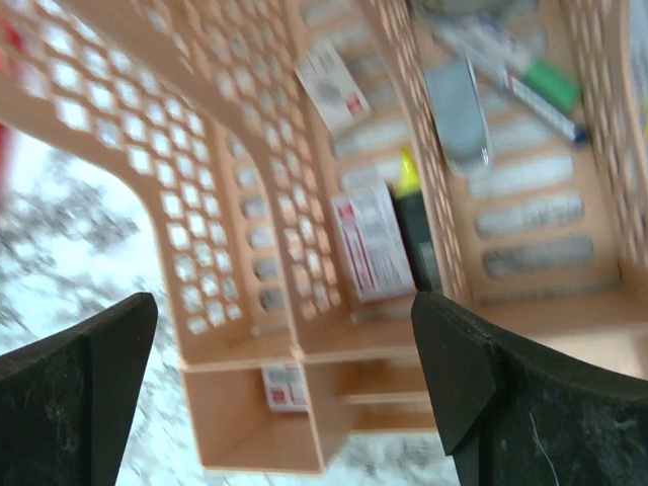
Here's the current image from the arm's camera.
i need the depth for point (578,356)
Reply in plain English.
253 mm or so.
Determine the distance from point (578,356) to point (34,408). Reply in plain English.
About 266 mm.
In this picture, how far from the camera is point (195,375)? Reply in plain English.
Point (195,375) sits about 259 mm away.
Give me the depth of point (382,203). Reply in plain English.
It's 273 mm away.
